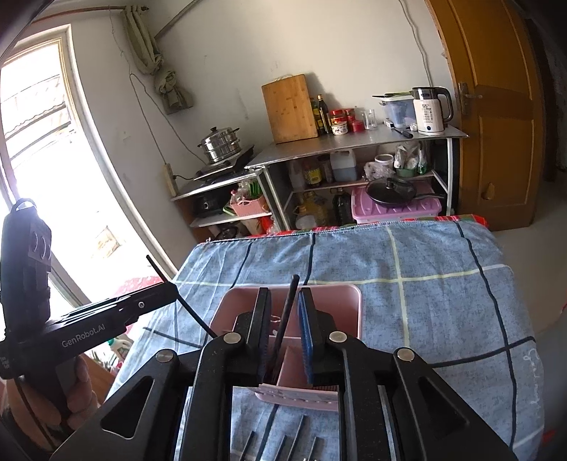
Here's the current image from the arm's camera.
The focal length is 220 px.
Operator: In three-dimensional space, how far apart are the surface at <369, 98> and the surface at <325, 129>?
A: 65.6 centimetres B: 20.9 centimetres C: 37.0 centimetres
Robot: C: 37.0 centimetres
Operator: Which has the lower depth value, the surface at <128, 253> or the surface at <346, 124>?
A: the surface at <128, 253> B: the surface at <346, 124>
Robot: B: the surface at <346, 124>
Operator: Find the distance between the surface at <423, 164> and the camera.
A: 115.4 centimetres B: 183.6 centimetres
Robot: A: 115.4 centimetres
